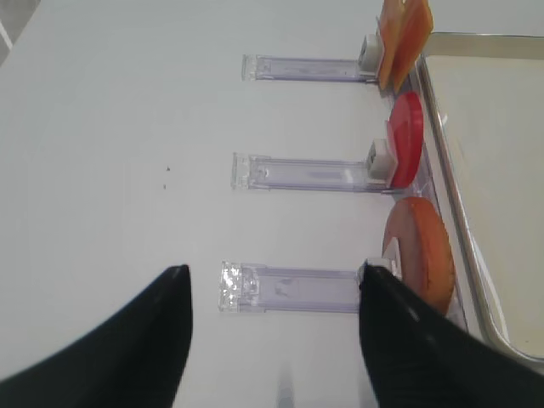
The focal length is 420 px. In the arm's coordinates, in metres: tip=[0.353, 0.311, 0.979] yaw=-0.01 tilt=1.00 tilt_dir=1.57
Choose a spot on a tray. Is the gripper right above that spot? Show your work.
Tray: at (478, 82)
Where the gripper would land: (277, 403)
Offset right in the image ≈ 0.231 m
Offset up in the image ≈ 0.319 m
Image right, in the arm's axes = (cos(yaw), sin(yaw)) = (cos(-0.01), sin(-0.01)) = (1.000, -0.010)
Image up, in the arm's axes = (-sin(yaw), cos(yaw)) = (0.010, 1.000)
Move = offset right * image right + offset up * image up = 0.231 * (1.000, -0.010) + 0.319 * (0.010, 1.000) = (0.234, 0.317) m
Goal = tip + move = (0.353, 0.311) + (0.234, 0.317) = (0.587, 0.628) m
Distance to move = sqrt(0.234^2 + 0.317^2) = 0.394 m
Lined up (within 0.02 m)? 0.394 >= 0.02, so no
